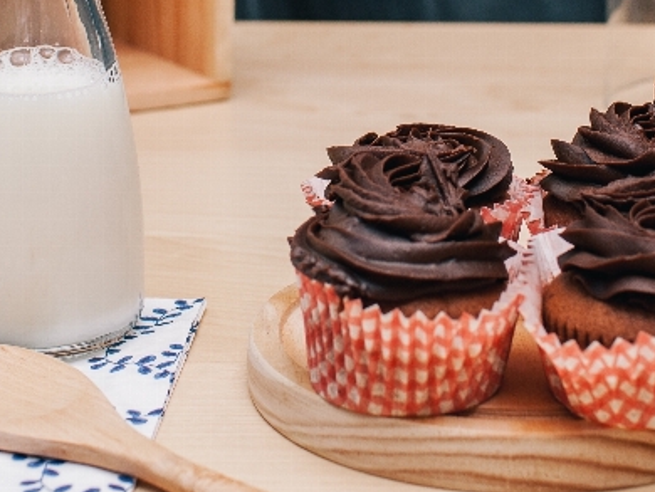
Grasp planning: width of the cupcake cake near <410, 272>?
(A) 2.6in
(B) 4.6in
A
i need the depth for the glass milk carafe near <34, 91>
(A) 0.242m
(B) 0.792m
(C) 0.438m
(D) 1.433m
B
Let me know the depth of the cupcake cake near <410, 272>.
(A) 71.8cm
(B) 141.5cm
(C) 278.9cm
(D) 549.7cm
A
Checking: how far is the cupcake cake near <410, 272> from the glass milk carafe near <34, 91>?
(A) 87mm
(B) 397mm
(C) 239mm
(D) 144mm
D
